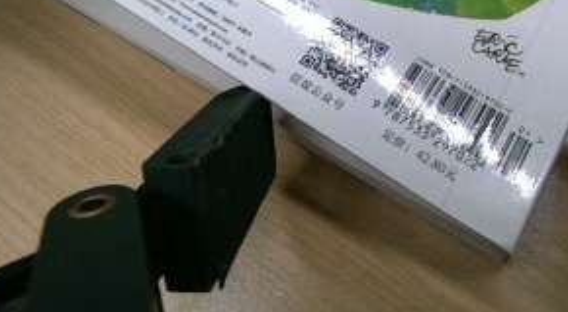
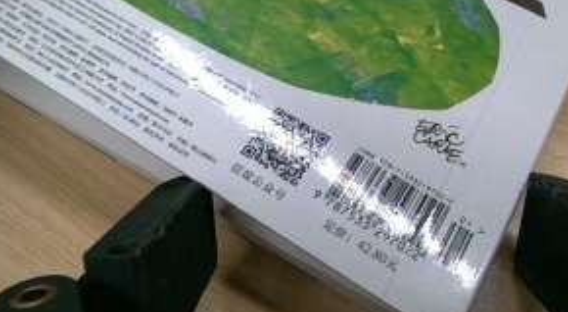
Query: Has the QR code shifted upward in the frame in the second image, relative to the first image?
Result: No.
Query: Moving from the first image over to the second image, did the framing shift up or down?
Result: Up.
